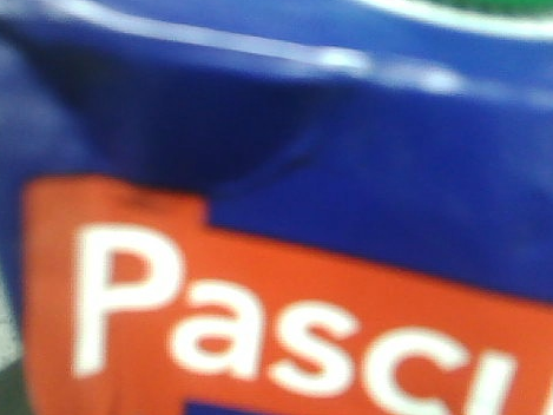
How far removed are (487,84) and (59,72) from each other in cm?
10.3

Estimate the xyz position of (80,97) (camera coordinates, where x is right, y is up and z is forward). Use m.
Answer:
(-0.047, 0.027, 0.139)

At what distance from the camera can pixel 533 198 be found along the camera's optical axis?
103mm

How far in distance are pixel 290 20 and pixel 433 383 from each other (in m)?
0.10

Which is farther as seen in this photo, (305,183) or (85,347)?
(305,183)

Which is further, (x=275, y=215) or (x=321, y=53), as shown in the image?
(x=321, y=53)

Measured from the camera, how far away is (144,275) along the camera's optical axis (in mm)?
94

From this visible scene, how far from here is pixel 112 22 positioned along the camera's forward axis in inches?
5.63

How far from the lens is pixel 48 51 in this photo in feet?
0.49

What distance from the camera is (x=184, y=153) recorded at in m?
0.12

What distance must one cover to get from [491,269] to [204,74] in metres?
0.07

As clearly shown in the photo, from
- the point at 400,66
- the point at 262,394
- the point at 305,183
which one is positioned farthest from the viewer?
the point at 400,66

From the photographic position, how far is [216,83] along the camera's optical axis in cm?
12.5

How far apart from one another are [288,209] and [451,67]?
2.38 inches

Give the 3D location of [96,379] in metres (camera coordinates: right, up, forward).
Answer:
(-0.025, -0.024, 0.082)

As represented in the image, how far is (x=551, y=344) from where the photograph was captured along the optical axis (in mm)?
83

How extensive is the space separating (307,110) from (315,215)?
0.03 m

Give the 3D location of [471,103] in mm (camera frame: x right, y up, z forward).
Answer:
(40, 21, 118)

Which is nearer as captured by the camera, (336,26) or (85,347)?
(85,347)

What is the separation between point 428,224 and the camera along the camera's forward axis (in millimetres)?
101

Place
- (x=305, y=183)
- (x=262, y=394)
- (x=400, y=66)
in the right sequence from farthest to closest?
(x=400, y=66)
(x=305, y=183)
(x=262, y=394)

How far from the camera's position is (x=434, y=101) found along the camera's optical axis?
0.387 ft

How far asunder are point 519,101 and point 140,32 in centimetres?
8.9
